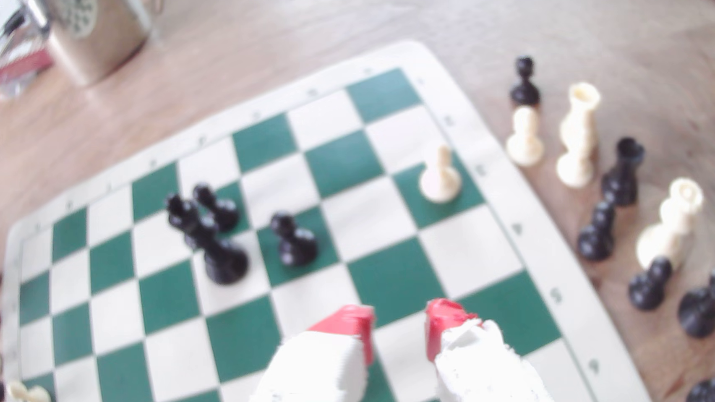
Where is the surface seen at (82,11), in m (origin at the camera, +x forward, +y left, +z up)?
(0.315, 0.214, 0.147)

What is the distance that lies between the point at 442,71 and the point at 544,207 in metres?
0.104

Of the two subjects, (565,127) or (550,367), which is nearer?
(550,367)

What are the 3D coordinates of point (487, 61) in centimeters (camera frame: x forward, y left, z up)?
(28.7, -7.5, 8.2)

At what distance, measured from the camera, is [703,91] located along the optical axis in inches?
9.73

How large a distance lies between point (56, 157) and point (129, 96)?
7.6cm

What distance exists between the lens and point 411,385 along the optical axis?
0.196 metres

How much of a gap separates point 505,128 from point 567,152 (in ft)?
0.116

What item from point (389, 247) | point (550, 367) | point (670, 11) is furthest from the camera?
point (670, 11)

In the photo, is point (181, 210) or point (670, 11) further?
point (670, 11)

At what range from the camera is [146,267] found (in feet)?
0.826

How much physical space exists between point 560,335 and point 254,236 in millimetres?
150

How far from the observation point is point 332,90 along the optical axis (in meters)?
0.293

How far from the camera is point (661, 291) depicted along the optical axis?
18.3 centimetres

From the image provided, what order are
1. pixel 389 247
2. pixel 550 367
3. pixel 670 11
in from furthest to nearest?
pixel 670 11
pixel 389 247
pixel 550 367

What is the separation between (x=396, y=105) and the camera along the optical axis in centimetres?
27.7

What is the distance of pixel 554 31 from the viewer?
29.3cm

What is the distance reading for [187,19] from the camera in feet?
1.237

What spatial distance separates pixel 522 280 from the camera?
210 mm

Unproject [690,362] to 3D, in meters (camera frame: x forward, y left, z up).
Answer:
(0.172, -0.145, -0.070)

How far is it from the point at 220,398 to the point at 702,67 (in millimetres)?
341

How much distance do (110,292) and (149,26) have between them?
241mm
